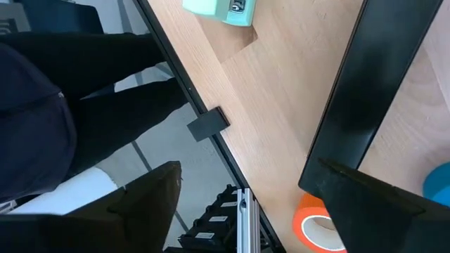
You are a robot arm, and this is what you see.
- If the photo were rotated 180 degrees, which side of the blue tape roll would the stapler be on, left or right?
A) left
B) right
- B
- With sorted(objs, key=lambda o: -o.x), would the blue tape roll appear before or after a detection at the image's centre column?
A) before
B) after
- A
